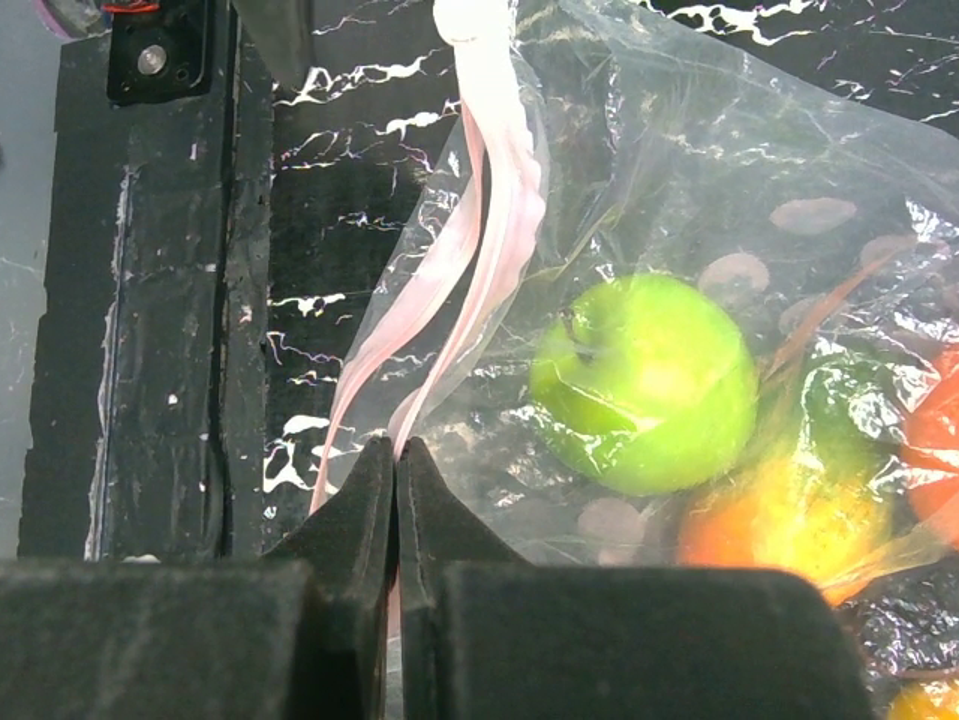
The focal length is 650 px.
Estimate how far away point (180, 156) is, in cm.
39.1
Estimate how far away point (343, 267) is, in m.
0.345
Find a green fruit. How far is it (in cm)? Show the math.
Position in the image: (643, 368)
Opposite edges: (543, 333), (748, 436)
Size in the image = √((748 - 543)² + (436 - 333)²) = 229 px
True size ≈ 8.2 cm
Distance = focal length × true size / size in the image = 650 × 8.2 / 229 = 23.3 cm
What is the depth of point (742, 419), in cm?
22.4
